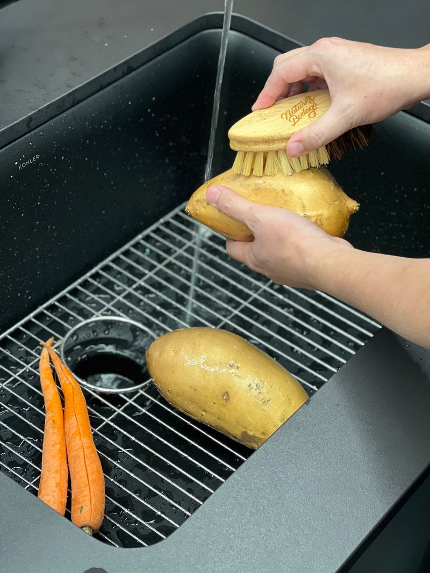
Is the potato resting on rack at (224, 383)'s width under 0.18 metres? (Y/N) Y
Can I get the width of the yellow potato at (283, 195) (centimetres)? 6.1 centimetres or so.
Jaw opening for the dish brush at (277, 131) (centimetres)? Around 6.5 centimetres, I'd say.
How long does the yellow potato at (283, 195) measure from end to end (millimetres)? Roughly 151 millimetres.
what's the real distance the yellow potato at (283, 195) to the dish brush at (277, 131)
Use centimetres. Around 5.8 centimetres.
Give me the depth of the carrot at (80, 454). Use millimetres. Around 934 millimetres.
